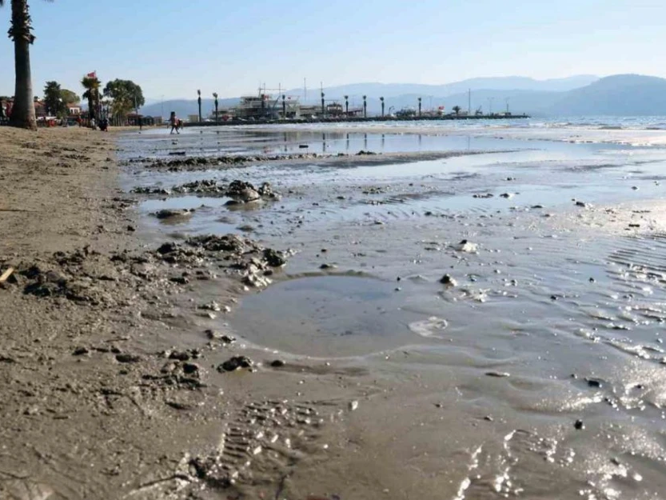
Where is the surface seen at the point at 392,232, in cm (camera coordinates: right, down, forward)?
(89, -26, 887)

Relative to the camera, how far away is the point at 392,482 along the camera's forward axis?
2.77m

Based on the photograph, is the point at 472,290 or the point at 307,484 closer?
the point at 307,484

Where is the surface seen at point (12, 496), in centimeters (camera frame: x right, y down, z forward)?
(-133, 102, 245)

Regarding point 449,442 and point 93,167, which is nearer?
point 449,442

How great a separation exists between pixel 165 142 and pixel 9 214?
3383 cm

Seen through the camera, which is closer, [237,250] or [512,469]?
[512,469]

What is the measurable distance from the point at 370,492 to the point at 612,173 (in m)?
17.1

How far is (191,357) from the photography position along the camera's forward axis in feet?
13.6

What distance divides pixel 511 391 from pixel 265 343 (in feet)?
6.05

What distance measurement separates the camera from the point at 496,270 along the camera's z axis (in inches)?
259

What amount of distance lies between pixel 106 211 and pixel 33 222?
1668mm

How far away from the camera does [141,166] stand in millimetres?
19776

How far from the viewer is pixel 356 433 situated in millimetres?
3223

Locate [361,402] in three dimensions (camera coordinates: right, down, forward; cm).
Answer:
(17, 92, 360)

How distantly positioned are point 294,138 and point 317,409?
4609cm

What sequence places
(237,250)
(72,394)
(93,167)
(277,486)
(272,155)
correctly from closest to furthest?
(277,486), (72,394), (237,250), (93,167), (272,155)

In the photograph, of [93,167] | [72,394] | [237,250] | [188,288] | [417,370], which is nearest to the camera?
[72,394]

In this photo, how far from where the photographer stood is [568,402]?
360 centimetres

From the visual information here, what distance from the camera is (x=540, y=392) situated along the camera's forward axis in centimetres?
372

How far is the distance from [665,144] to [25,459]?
3498 cm

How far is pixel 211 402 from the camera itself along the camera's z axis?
3.48 metres

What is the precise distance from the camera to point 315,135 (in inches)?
2116
